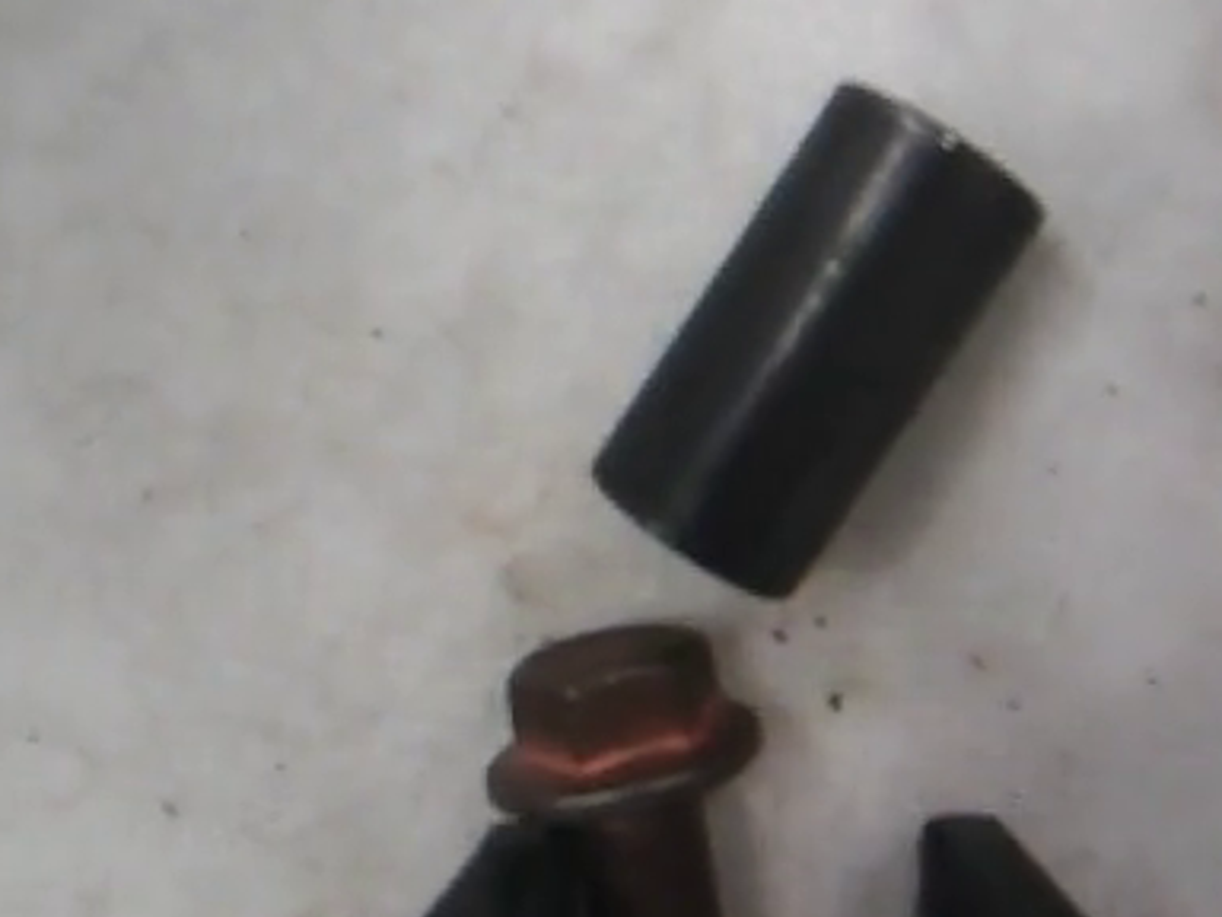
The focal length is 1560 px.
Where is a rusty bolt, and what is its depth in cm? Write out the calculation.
Position in the image: (628, 756)
Edges: (506, 746), (728, 691)
Span in pixels = √((728 - 506)² + (746 - 691)²) = 229 px
Physical span ≈ 1.7 cm
Distance = focal length · physical span / span in pixels = 1560 · 1.7 / 229 = 11.6 cm
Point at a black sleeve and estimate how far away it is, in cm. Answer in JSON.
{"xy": [819, 335], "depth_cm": 10.5}
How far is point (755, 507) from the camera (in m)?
0.11
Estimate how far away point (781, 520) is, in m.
0.11
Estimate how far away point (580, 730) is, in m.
0.11
